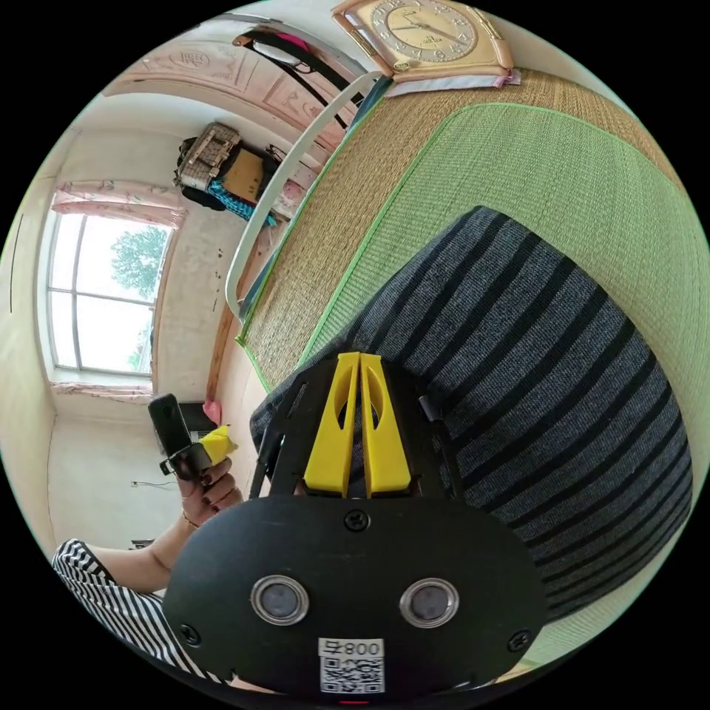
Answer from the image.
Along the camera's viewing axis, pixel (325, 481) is 6.0 cm out.
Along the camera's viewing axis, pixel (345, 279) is 25.4 cm out.
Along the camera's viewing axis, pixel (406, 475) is 6.1 cm out.
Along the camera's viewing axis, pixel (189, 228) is 153.2 cm out.
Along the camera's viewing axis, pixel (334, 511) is 4.6 cm out.
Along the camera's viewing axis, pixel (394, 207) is 21.8 cm out.
